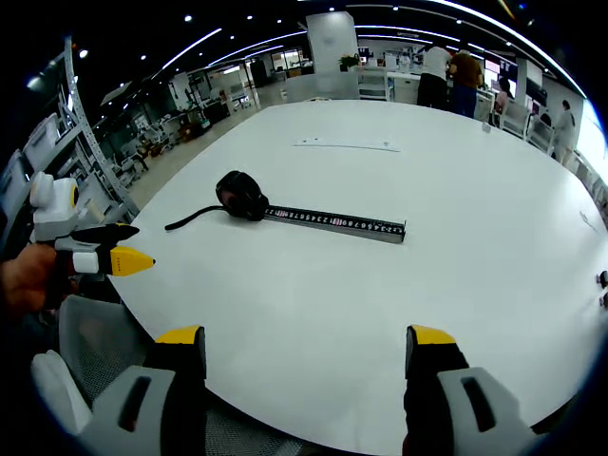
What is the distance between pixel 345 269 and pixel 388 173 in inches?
9.77

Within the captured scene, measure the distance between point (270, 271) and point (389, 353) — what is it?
7.62 inches

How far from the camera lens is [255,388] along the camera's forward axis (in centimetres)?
17.8

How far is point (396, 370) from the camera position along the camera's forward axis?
0.17m

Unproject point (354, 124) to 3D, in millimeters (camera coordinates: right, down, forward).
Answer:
(161, -374, 601)

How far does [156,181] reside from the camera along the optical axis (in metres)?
2.66

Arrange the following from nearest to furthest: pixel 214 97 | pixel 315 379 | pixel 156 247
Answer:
pixel 315 379, pixel 156 247, pixel 214 97

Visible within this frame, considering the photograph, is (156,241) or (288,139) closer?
(156,241)

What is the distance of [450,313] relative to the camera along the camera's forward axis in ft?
0.63

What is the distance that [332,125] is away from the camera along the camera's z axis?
618mm

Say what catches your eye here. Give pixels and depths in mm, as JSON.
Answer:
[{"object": "tape measure", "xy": [240, 195], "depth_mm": 317}]

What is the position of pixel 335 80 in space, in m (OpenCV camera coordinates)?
(0.163, -0.892, 0.904)

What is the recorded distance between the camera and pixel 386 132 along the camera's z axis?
1.752ft

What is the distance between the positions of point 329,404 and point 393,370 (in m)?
0.08

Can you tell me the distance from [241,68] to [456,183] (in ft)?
22.05

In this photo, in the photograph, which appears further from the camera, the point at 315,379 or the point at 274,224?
the point at 274,224

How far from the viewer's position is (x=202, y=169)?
0.57m

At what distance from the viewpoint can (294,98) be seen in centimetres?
102.4
